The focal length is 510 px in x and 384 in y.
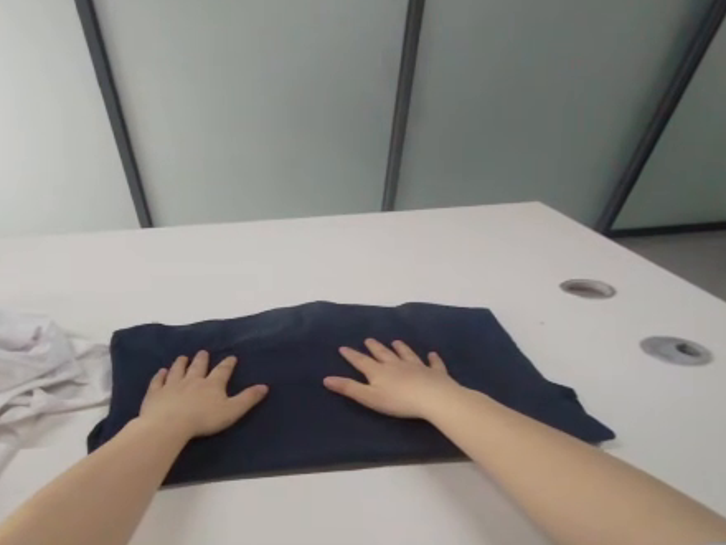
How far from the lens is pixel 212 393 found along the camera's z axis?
0.46m

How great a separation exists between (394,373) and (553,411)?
0.15 m

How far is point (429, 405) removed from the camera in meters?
0.44

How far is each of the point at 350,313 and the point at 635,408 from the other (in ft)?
1.05

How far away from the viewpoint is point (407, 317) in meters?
0.66

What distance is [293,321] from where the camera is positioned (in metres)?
0.62

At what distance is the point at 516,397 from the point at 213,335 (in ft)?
1.12

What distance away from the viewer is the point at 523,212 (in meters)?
1.16

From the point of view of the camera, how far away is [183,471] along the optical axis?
15.39 inches

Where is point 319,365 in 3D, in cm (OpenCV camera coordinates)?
(-4.4, 13.2, 53.9)

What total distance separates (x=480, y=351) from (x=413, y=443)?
192 millimetres

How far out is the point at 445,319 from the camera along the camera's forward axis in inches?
25.94

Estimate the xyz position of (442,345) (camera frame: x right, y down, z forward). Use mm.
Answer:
(90, 113, 606)

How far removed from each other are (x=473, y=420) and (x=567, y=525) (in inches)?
4.42

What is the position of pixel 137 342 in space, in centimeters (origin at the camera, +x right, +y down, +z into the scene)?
(-25.4, 10.2, 54.2)

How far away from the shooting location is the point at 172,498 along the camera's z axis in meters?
0.37

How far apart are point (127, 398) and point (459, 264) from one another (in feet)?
1.93

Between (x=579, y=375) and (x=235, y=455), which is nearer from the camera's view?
(x=235, y=455)

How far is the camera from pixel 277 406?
47.6 cm
